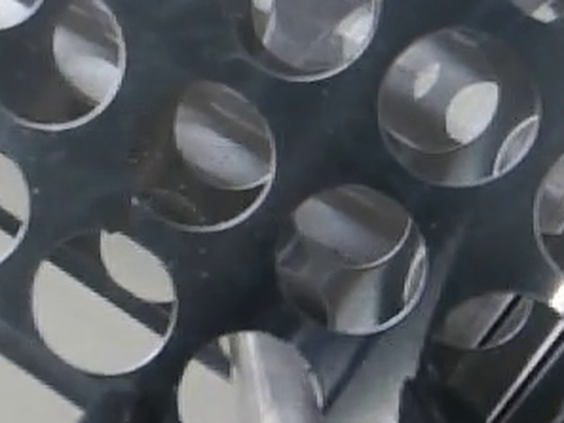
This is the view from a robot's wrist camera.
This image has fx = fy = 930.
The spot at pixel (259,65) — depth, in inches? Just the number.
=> 5.1
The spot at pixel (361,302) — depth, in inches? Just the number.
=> 5.3
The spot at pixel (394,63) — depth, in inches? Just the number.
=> 5.1
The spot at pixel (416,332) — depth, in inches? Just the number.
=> 5.2
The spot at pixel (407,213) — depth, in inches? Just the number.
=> 5.1
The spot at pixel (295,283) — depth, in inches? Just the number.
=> 5.3
